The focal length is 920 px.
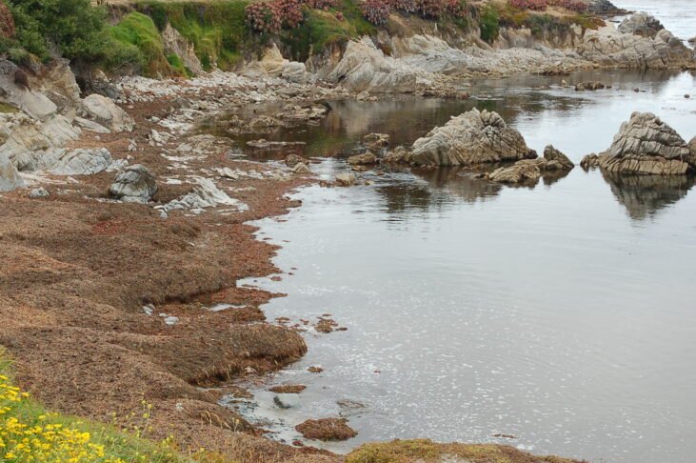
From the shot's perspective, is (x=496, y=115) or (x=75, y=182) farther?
(x=496, y=115)

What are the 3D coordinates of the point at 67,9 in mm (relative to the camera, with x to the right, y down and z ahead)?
(-17390, -13765, 56414)

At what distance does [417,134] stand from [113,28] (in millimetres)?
26148

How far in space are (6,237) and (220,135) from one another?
30457mm

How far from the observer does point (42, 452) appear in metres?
12.0

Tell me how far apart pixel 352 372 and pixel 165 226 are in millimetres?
13105

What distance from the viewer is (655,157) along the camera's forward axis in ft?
176

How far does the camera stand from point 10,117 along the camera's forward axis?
43.2 metres

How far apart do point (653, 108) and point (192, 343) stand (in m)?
62.1

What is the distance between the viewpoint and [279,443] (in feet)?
62.3

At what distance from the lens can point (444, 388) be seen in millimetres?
23398

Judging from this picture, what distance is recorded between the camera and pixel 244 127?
61628 mm

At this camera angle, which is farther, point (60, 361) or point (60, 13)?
point (60, 13)

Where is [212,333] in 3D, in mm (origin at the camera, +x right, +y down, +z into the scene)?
(-3598, 2722, 24462)

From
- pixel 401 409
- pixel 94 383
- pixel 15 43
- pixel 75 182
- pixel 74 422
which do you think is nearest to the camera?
pixel 74 422

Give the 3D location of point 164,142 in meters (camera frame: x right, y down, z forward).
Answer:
(-10.68, -5.17, 53.17)

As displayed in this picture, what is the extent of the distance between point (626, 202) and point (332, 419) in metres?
29.5

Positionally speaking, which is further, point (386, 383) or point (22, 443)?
point (386, 383)

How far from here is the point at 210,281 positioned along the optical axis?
29.4 metres

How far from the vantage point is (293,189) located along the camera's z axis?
4578 centimetres

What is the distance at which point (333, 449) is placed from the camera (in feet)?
64.8

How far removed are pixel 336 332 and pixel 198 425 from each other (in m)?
9.04

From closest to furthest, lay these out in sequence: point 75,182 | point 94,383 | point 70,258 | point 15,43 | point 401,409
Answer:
point 94,383 → point 401,409 → point 70,258 → point 75,182 → point 15,43
